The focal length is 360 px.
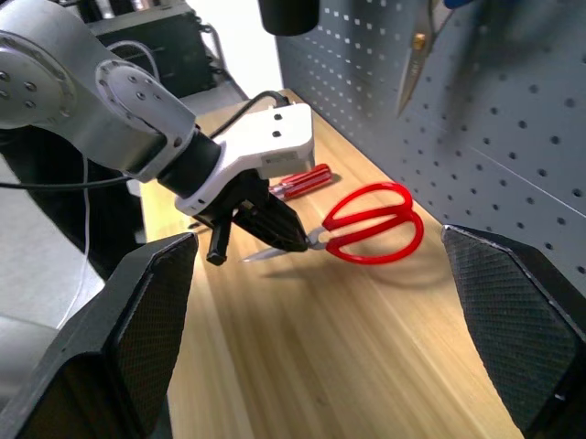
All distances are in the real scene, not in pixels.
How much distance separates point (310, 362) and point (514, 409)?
21.8 cm

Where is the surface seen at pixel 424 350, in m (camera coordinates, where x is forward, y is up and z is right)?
(0.269, -0.099, 0.102)

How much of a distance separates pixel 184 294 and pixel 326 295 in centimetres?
24.1

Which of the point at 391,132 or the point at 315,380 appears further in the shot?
the point at 391,132

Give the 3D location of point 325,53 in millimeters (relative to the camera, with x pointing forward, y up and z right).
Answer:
(471, 216, 48)

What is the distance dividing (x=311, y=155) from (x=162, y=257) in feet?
0.595

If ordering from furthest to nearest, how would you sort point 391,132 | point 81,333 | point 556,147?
1. point 391,132
2. point 556,147
3. point 81,333

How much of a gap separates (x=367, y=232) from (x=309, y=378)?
0.408 ft

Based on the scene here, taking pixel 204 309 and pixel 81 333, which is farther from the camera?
pixel 204 309

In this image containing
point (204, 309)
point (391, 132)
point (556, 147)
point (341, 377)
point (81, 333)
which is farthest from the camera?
point (391, 132)

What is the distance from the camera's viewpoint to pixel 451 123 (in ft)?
0.956

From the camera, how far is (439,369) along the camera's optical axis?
25.7 cm

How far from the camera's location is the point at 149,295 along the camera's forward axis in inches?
2.78

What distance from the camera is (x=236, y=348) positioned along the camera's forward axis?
0.967 feet

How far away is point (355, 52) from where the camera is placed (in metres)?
0.396

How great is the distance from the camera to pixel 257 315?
0.315 meters

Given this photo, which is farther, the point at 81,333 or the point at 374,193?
the point at 374,193

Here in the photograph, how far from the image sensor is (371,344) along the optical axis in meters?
0.279

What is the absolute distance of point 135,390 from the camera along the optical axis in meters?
0.063

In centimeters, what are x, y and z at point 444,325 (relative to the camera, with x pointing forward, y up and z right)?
(28.2, -8.4, 12.2)

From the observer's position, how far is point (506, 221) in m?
0.276

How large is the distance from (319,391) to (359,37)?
0.339 metres

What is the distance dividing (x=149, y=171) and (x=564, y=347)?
24.2 centimetres
